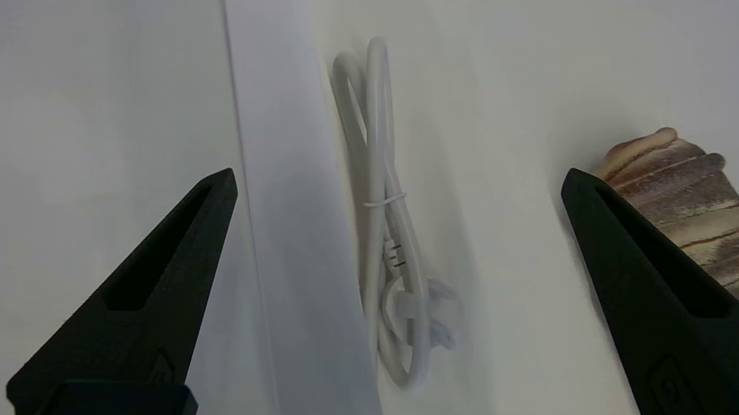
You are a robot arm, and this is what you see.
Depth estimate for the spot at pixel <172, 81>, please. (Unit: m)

0.194 meters

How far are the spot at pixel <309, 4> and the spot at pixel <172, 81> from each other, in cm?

7.8 centimeters

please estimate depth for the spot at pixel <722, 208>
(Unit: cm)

17.4 centimeters

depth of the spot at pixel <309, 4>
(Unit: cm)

21.5 centimeters

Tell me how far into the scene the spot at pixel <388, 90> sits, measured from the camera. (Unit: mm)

209 millimeters

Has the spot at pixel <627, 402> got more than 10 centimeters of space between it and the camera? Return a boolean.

true

